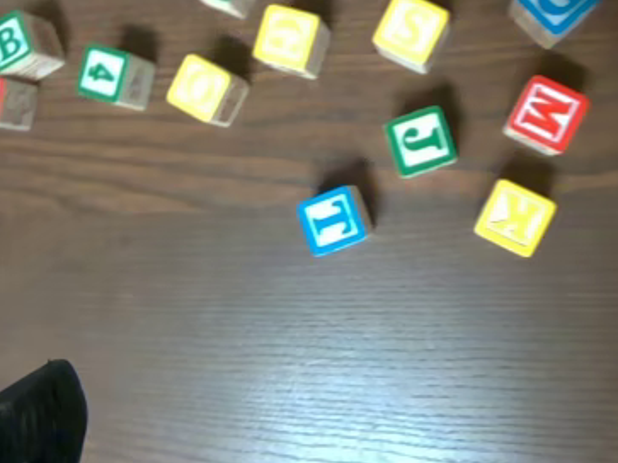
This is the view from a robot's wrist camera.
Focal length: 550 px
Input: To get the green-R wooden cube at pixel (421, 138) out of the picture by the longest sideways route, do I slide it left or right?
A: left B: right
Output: A
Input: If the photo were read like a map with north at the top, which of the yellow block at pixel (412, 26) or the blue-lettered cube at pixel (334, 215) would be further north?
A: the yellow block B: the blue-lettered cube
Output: A
